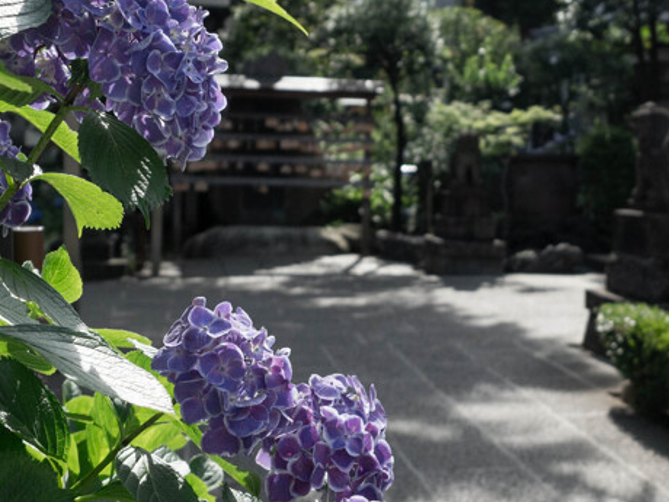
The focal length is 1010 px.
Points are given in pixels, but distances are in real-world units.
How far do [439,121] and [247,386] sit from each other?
12925 millimetres

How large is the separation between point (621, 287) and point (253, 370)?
23.5 ft

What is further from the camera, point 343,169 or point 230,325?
point 343,169

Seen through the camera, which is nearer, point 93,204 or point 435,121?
point 93,204

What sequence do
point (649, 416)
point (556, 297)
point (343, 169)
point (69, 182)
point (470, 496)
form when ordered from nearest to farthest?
1. point (69, 182)
2. point (470, 496)
3. point (649, 416)
4. point (556, 297)
5. point (343, 169)

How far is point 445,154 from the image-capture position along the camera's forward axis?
13.2m

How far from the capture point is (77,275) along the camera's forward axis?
1011mm

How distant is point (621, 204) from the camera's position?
13095 millimetres

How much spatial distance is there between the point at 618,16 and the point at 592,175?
3.43 m

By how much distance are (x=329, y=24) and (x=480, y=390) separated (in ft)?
28.8

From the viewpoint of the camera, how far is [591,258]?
12732 millimetres

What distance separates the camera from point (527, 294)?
33.4 feet

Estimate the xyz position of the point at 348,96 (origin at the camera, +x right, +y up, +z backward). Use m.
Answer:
(0.18, 1.96, -12.81)

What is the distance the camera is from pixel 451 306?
927 cm

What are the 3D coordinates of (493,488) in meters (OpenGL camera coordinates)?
(0.70, -1.02, -4.43)

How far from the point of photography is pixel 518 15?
86.1 feet

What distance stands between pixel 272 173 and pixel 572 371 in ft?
27.2

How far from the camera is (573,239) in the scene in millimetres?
13596

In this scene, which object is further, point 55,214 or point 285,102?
point 285,102

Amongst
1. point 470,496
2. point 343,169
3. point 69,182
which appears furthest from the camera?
point 343,169

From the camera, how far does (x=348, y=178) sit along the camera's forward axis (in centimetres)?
1324

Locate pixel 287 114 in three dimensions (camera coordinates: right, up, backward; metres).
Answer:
(-0.63, 1.85, -13.70)

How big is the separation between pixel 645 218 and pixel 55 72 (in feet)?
23.3
